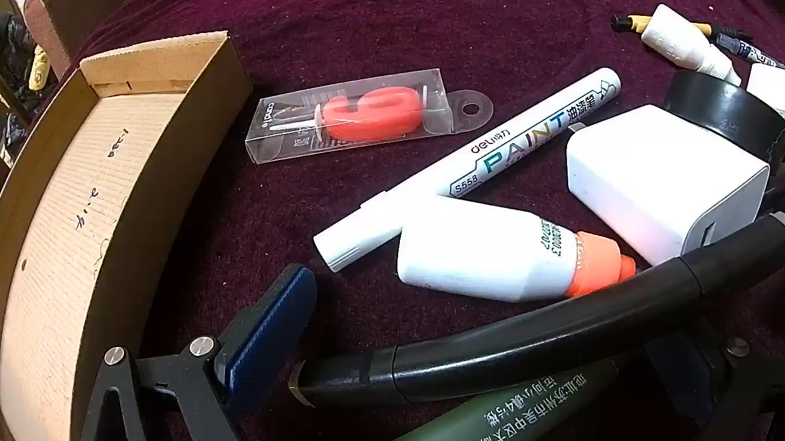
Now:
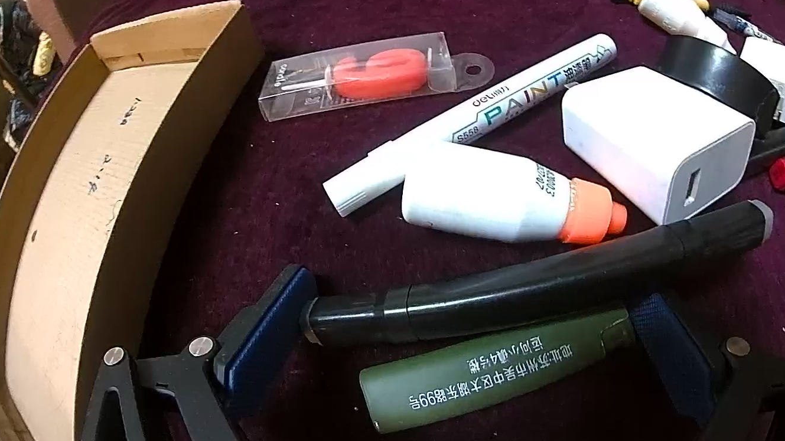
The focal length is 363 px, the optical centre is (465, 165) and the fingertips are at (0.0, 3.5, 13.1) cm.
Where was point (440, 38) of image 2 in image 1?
[435, 75]
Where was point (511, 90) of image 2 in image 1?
[512, 134]
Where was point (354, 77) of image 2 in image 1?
[345, 118]
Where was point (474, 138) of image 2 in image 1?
[473, 186]
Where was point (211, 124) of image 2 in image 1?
[198, 165]
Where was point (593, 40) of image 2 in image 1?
[596, 75]
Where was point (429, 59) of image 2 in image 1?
[424, 99]
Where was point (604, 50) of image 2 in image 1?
[608, 86]
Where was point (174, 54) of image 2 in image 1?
[162, 85]
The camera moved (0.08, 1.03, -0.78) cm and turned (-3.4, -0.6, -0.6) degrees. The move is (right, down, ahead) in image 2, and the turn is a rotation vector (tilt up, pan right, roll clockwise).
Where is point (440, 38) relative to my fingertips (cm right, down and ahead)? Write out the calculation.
Same point in image 1: (435, 75)
Lens distortion: too large to triangulate
Depth ≈ 16.0 cm
Right of the camera ≈ -1.2 cm
Down from the camera ≈ -5.9 cm
Offset = (right, down, depth) - fingertips = (-1.2, -5.9, 16.0) - (0.0, 3.5, 13.1) = (-1.2, -9.4, 2.9) cm
Between the fingers? no
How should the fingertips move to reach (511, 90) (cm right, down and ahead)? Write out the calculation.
Same point in image 1: (512, 134)
Lens distortion: small
Corrected for the turn = (512, 134) rotated by (3.4, 0.6, 0.6) degrees = (517, 113)
Shift in y = 113 - 90 = 23 px
Pixels from centre = 113 - 165 = -52 px
Depth = (focal length * move down - pixels from centre * move ahead) / shift = (363 * 1.03 - (-52) * (-0.78)) / 23 = (373.89 - 40.56) / 23 = 333.33 / 23 = 14.5 cm
Right of the camera = (x - centre x) * depth / focal length = (511 - 465) * 14.5 / 363 = 1.8 cm
Down from the camera = (y - centre y) * depth / focal length = (90 - 165) * 14.5 / 363 = -3.0 cm
Offset = (right, down, depth) - fingertips = (1.8, -3.0, 14.5) - (0.0, 3.5, 13.1) = (1.8, -6.5, 1.4) cm
Between the fingers? no
